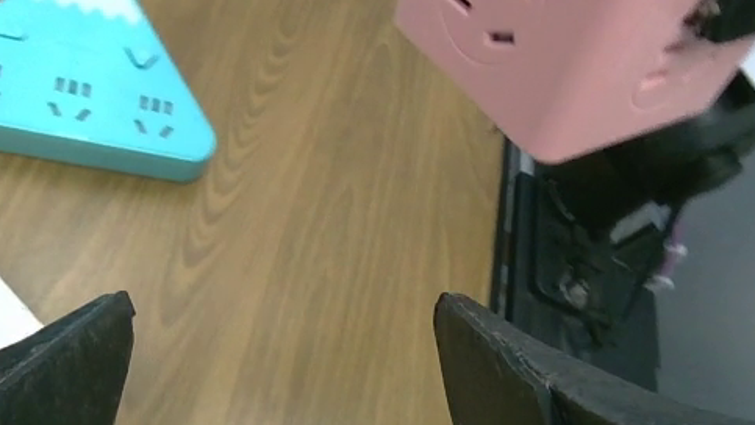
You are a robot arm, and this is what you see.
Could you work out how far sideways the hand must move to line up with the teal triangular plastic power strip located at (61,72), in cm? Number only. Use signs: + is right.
-11.7

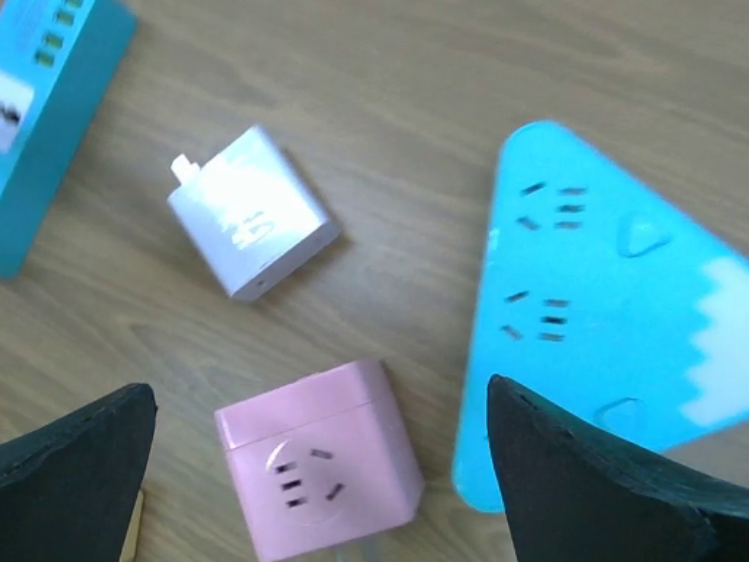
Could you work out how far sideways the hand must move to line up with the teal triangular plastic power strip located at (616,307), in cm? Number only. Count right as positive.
10.3

